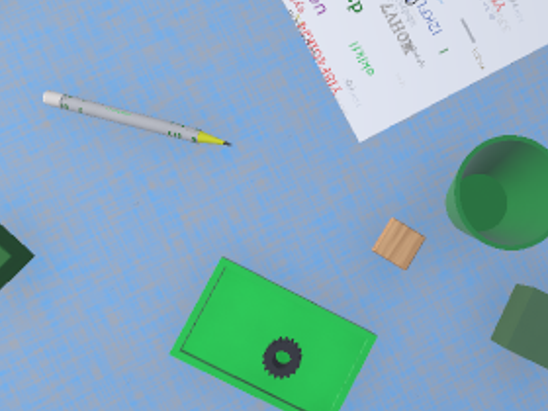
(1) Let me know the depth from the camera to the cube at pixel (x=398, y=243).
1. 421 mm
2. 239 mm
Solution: 1
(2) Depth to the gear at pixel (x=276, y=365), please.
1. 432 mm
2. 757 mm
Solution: 1
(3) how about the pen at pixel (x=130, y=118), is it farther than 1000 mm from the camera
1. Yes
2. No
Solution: 2
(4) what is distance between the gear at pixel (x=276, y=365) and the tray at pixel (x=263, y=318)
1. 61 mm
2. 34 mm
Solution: 2
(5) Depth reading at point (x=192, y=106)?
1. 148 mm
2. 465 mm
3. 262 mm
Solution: 2
